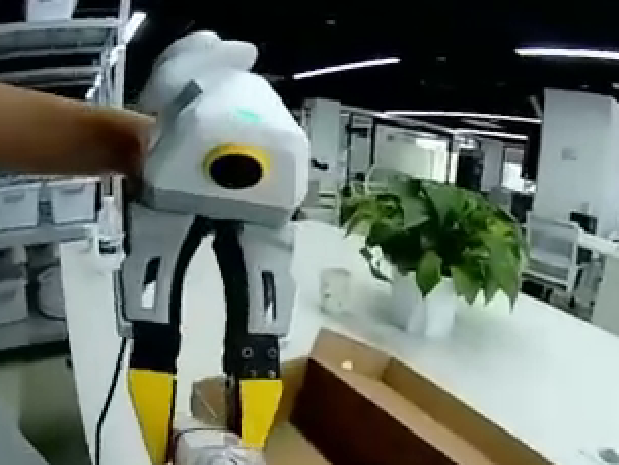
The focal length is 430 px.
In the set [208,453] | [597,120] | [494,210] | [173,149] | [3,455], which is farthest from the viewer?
[597,120]

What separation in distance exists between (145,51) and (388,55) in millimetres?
3158

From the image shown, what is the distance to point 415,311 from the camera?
81.2 centimetres

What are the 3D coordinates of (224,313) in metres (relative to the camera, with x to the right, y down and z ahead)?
(-0.172, 0.163, 0.845)

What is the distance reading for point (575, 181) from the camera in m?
4.825

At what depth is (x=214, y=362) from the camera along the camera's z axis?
638 mm

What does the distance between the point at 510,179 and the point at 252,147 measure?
6244 millimetres

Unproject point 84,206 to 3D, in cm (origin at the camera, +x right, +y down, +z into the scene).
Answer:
(-119.4, -18.7, 208.5)

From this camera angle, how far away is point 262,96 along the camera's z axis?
7.41 inches

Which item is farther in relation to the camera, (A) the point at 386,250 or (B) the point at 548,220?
(B) the point at 548,220

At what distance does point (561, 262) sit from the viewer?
2924 mm

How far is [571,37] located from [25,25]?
440.2 cm

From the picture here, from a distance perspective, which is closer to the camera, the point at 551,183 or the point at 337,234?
the point at 337,234

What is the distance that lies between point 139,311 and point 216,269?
1002mm

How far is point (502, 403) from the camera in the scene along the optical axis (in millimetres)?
579

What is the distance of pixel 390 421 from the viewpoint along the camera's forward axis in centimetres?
38.5

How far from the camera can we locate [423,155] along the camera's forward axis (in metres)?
5.954

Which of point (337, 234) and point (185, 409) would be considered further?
point (337, 234)

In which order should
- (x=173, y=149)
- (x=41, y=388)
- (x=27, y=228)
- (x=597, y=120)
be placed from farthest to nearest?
1. (x=597, y=120)
2. (x=27, y=228)
3. (x=41, y=388)
4. (x=173, y=149)

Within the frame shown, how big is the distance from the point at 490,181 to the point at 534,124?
3.627 ft

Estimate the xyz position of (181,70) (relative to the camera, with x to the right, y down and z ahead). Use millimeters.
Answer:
(-54, -74, 176)

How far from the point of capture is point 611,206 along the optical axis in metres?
4.619

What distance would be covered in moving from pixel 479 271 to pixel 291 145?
653mm
